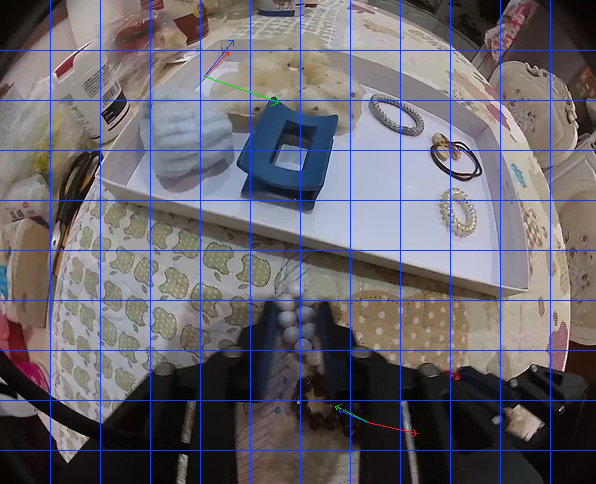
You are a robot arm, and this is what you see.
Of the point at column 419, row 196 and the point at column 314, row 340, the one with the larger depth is the point at column 419, row 196.
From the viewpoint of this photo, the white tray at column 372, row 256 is 4 inches away.
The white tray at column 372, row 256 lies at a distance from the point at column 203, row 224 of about 4 inches.
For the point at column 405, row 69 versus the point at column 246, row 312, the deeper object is the point at column 405, row 69.
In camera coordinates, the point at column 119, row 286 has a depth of 5 inches.
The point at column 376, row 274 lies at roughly 6 inches from the camera.
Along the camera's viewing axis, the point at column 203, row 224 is 5 inches out.
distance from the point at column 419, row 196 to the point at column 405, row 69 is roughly 10 inches
